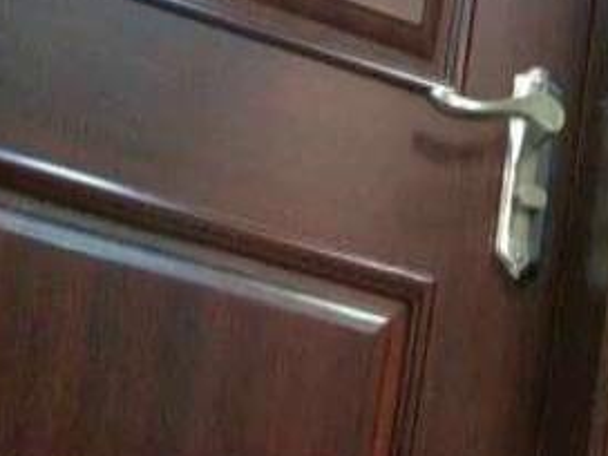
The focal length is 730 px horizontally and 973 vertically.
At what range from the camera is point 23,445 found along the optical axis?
60.3 centimetres

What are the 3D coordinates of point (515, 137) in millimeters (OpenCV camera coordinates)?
(194, -61, 656)

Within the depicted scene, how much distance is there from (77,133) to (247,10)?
0.164 m

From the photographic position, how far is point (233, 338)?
62.5cm

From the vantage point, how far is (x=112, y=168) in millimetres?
637

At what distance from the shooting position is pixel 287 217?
642 mm

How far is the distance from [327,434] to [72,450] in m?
0.210

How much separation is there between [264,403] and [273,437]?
23mm

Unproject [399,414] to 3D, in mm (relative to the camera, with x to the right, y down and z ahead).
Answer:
(85, 124, 625)

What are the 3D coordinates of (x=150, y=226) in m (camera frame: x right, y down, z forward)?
(-0.126, 0.002, 0.633)

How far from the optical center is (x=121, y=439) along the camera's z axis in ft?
1.996

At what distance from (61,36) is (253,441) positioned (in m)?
0.300

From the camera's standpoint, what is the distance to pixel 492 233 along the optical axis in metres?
0.650

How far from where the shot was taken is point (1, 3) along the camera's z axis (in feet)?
2.127

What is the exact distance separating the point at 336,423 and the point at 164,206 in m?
0.201

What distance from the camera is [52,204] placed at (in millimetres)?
630

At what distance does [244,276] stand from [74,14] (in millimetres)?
215

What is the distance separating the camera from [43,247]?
62.4 cm
